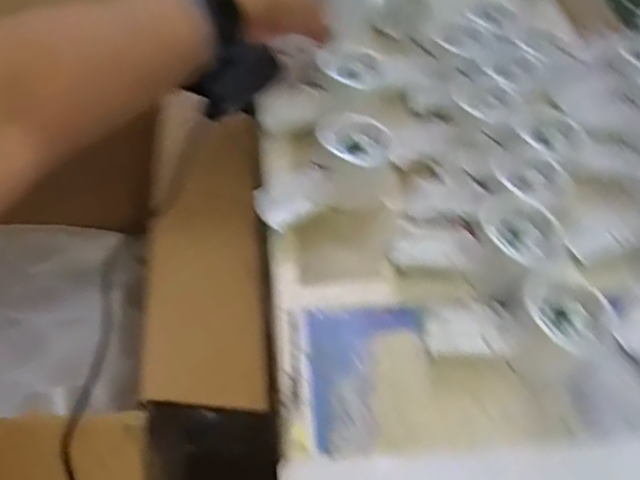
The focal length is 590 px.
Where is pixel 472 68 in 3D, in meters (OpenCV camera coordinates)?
(0.140, -0.156, 0.537)

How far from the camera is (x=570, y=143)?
0.499 meters

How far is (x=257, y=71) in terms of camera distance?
447 mm

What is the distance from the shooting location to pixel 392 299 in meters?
0.439

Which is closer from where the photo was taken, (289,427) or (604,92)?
(289,427)

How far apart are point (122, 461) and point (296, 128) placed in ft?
0.985

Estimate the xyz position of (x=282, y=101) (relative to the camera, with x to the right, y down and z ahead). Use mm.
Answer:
(-35, -127, 541)

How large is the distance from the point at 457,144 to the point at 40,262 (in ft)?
1.586

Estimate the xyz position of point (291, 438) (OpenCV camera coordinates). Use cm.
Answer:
(-1.8, 12.4, 36.8)

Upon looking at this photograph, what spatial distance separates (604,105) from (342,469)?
435mm

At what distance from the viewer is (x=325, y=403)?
386mm

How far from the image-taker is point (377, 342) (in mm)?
416

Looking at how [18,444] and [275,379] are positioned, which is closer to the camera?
[18,444]

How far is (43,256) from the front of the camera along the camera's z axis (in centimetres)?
67.4

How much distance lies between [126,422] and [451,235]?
26.4 centimetres

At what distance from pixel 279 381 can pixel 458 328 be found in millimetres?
132

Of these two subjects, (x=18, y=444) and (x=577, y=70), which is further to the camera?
(x=577, y=70)

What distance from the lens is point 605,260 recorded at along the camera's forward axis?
1.493ft

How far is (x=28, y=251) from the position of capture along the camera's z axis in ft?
2.177

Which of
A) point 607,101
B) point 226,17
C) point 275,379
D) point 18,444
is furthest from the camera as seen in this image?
point 607,101

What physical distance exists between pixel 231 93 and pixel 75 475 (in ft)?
0.909

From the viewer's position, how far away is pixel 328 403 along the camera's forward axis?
0.386 m

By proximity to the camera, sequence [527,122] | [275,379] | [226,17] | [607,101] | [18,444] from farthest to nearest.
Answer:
[607,101], [527,122], [226,17], [275,379], [18,444]
